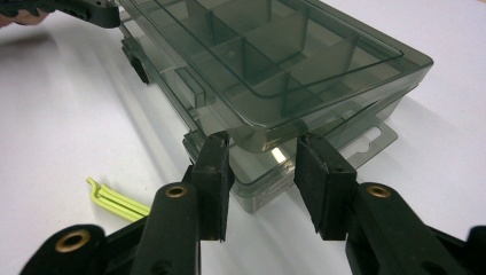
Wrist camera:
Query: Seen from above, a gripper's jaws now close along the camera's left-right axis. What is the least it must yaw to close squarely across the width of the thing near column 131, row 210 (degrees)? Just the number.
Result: 59
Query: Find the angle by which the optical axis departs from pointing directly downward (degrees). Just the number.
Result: 36
